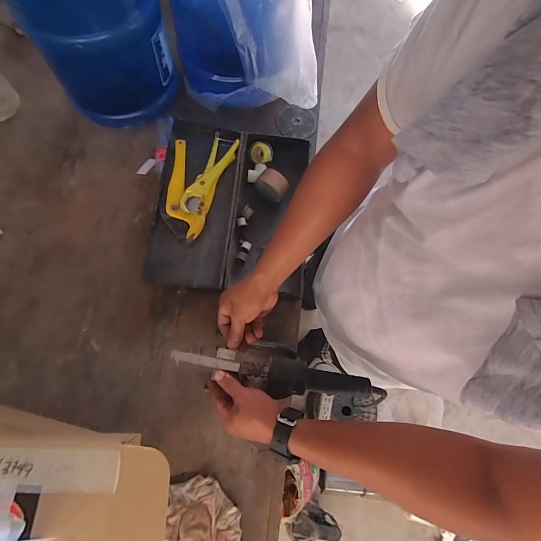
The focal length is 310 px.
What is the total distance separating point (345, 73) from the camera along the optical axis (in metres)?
1.794

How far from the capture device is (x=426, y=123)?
235mm

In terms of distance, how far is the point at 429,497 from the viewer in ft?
1.114

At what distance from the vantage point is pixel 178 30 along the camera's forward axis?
25.05 inches

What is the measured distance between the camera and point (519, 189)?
20.0 centimetres

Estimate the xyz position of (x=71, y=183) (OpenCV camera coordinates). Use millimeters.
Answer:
(-450, -196, 679)

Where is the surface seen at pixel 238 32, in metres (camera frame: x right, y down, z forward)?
(-0.060, -0.437, 0.556)

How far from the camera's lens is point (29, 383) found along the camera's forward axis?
0.561 m

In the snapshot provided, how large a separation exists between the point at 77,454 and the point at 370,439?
1.249 ft

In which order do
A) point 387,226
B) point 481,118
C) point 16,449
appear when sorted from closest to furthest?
point 481,118 → point 387,226 → point 16,449

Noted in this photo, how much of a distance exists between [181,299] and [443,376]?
47.3cm

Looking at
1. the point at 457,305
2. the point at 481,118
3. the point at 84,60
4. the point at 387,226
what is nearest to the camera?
the point at 481,118

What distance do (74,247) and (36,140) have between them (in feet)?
0.968

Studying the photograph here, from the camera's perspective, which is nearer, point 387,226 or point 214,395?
point 387,226

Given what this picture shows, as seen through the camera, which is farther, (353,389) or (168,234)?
(168,234)

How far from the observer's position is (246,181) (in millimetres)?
716

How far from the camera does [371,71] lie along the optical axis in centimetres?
174.9

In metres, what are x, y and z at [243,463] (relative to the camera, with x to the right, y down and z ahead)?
(-0.049, 0.339, 0.562)

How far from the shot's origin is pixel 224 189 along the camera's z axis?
66.1 cm

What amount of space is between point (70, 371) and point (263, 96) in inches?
28.34

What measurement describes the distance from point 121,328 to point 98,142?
1.466ft

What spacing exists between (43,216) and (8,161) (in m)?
0.171

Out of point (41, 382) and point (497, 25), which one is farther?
point (41, 382)
